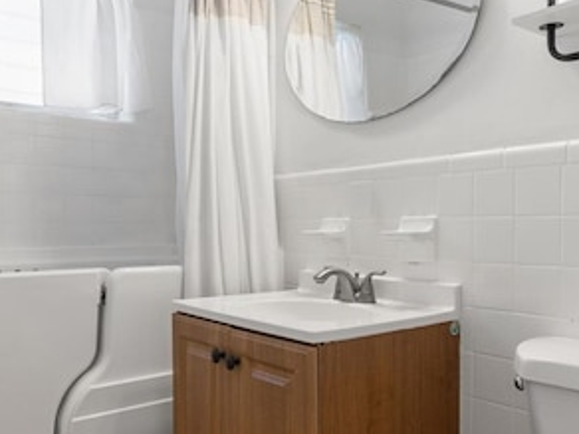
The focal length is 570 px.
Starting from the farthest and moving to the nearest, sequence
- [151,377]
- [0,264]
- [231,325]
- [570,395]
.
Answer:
[0,264] > [151,377] > [231,325] > [570,395]

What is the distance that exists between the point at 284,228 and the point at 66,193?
3.38ft

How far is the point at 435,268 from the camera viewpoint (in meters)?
1.48

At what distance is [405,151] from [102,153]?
1.50 meters

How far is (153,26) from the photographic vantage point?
8.85 feet

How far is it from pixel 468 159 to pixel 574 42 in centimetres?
35

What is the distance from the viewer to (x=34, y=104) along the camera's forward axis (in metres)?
2.43

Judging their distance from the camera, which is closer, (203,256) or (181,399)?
(181,399)

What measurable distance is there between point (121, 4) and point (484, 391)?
7.27 feet

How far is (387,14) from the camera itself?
5.50ft

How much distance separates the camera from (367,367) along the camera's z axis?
3.80 ft

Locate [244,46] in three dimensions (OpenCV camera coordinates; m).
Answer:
(-0.15, -0.58, 1.98)

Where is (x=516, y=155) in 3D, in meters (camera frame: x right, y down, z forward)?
(0.53, -0.14, 1.31)

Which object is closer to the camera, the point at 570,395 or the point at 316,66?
the point at 570,395

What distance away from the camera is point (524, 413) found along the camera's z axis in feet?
4.13

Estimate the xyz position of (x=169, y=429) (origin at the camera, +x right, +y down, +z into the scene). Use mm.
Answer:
(-362, 648, 1712)

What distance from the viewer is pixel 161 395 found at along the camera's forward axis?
1708 mm

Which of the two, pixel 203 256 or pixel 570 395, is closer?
pixel 570 395

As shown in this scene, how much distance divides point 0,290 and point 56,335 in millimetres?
192

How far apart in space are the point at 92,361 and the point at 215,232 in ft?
1.77

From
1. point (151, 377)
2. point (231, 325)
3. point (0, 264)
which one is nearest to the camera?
point (231, 325)

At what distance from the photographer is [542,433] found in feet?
3.35

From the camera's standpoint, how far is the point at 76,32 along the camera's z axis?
2.47m
